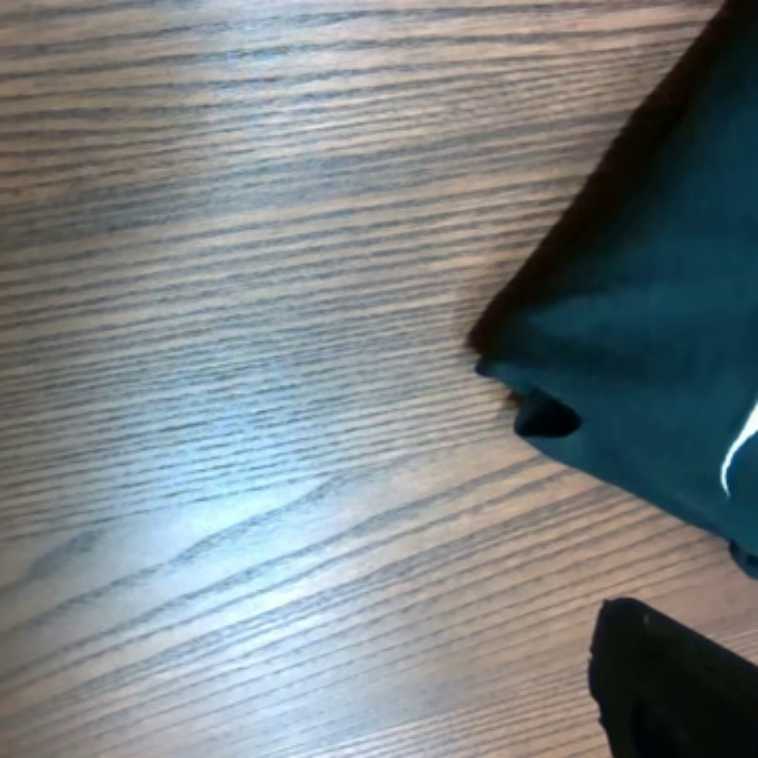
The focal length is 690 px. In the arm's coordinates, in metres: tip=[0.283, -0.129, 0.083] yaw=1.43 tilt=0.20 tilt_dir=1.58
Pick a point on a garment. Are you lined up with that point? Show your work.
Garment: at (719, 337)
Where the gripper would land: (213, 362)
Error right in the image ≈ 0.134 m
Error up in the image ≈ 0.007 m
Image right, in the arm's axes = (cos(yaw), sin(yaw)) = (cos(1.43), sin(1.43)) = (0.140, 0.990)
Image up, in the arm's axes = (-sin(yaw), cos(yaw)) = (-0.990, 0.140)
Move = error right × image right + error up × image up = 0.134 × (0.140, 0.990) + 0.007 × (-0.990, 0.140) = (0.012, 0.134) m
New position = tip + move = (0.283, -0.129) + (0.012, 0.134) = (0.295, 0.005) m
Distance to move = √(0.012² + 0.134²) = 0.135 m
Lined up (within 0.02 m)? 0.135 ≥ 0.02, so no
